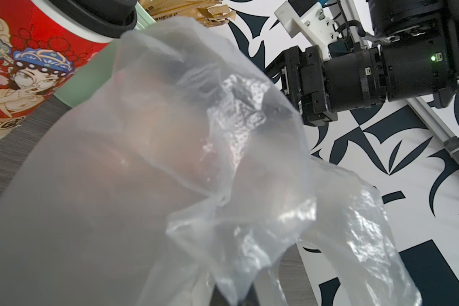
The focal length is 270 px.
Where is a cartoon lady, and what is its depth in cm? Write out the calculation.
Pixel: (41, 68)
Edge pixels: (7, 69), (40, 103)
Size in the image = √((40 − 7)² + (103 − 69)²) = 47 px
Physical size ≈ 3.4 cm
Distance = focal length × physical size ÷ size in the image = 270 × 3.4 ÷ 47 = 19.5 cm
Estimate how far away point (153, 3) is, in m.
0.321
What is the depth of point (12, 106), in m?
0.212
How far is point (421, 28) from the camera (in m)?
0.259
